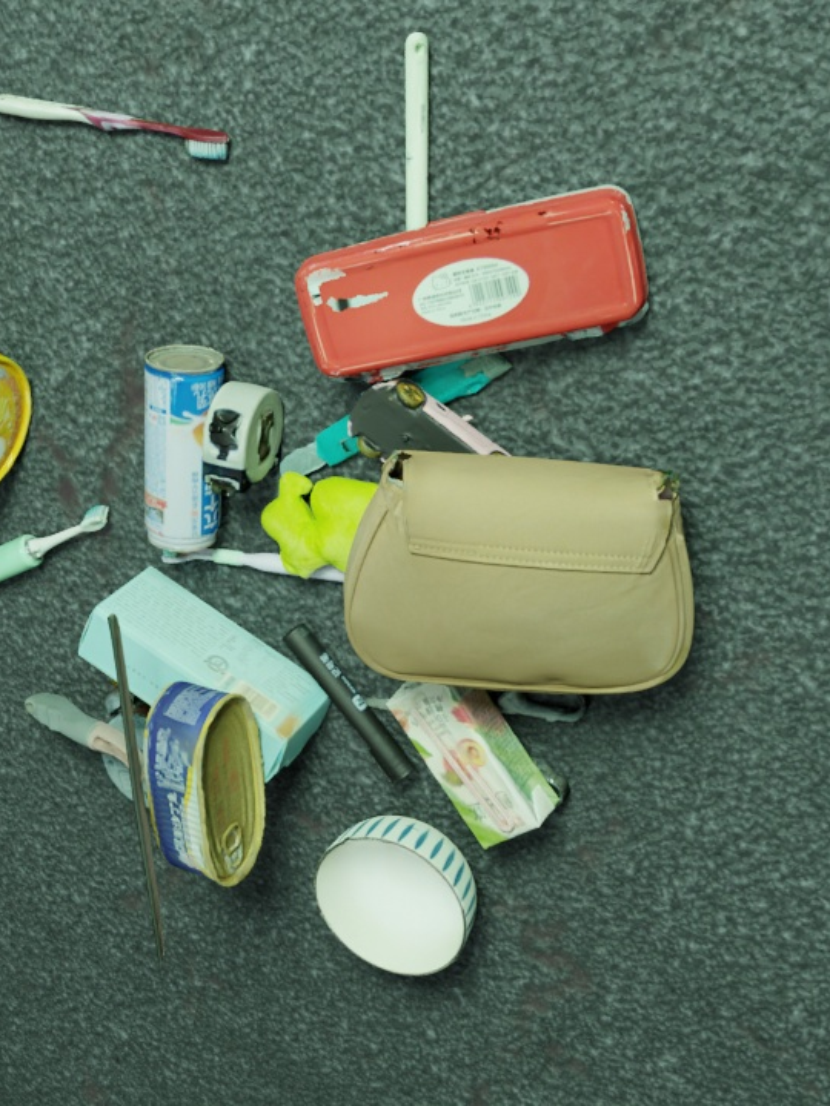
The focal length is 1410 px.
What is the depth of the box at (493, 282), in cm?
82.2
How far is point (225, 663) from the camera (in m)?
0.99
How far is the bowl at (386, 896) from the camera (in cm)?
101.5
